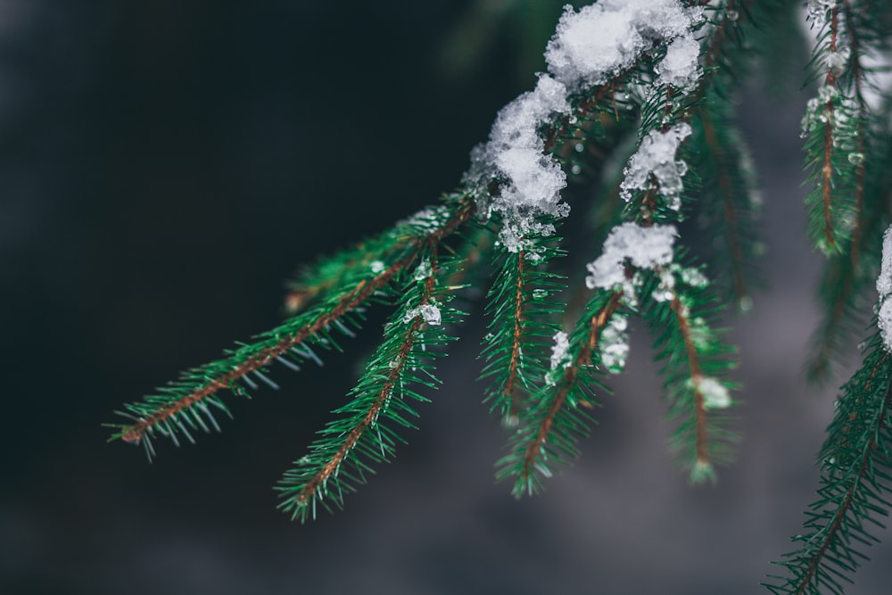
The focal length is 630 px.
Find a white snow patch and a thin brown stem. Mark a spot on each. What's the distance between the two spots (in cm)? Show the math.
White snow patch: pixel (523, 164), depth ≈ 23.6 cm
Thin brown stem: pixel (300, 334), depth ≈ 24.5 cm
Offset in the image plane ≈ 10.7 cm
Depth offset = 24.5 - 23.6 = 0.9 cm
Distance = sqrt(offset in the image plane^2 + depth offset^2) = sqrt(10.7^2 + 0.9^2) = 10.7 cm
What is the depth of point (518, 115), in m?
0.249
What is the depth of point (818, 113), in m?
0.231
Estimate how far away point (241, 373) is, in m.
0.238
